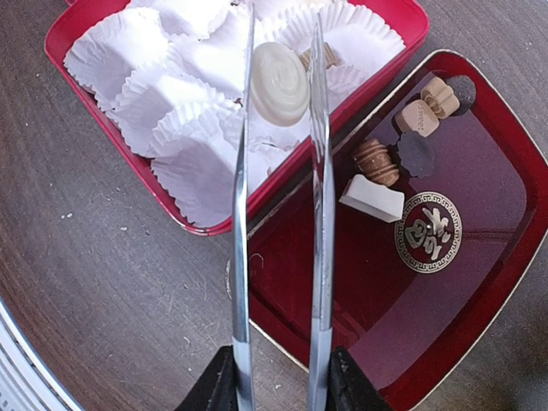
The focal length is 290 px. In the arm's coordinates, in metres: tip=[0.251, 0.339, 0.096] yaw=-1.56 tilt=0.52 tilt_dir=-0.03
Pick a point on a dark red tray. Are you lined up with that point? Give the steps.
Dark red tray: at (408, 324)
Spot straight below the gripper: (279, 305)
Error right in the picture ≈ 0.088 m
Error up in the picture ≈ -0.022 m
Picture right, in the arm's axes = (cos(yaw), sin(yaw)) = (cos(-1.56), sin(-1.56)) = (0.011, -1.000)
Picture up, in the arm's axes = (-sin(yaw), cos(yaw)) = (1.000, 0.011)
Move = error right × picture right + error up × picture up = 0.088 × (0.011, -1.000) + (-0.022) × (1.000, 0.011) = (-0.021, -0.088) m
Goal = tip + move = (0.251, 0.339) + (-0.021, -0.088) = (0.230, 0.251) m
Length of the move = √((-0.021)² + (-0.088)²) = 0.090 m
Lined up (within 0.02 m)? 0.090 ≥ 0.02, so no
